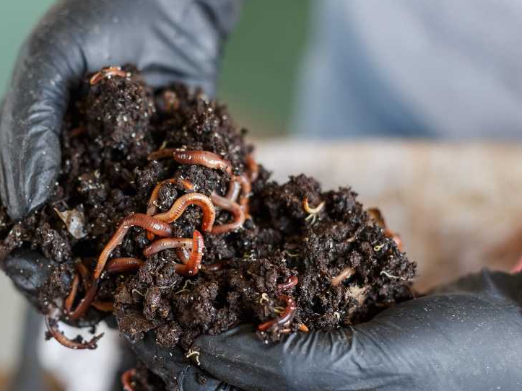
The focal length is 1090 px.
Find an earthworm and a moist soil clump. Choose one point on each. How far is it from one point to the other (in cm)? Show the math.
Earthworm: at (193, 158), depth ≈ 40.6 cm
Moist soil clump: at (193, 228), depth ≈ 40.6 cm
Difference in the image plane ≈ 2.6 cm
Depth difference = 40.6 - 40.6 = 0.0 cm
Total distance = sqrt(difference in the image plane^2 + depth difference^2) = sqrt(2.6^2 + 0.0^2) = 2.6 cm
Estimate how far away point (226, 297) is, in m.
0.397
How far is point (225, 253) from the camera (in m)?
0.416
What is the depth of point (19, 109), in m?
0.428
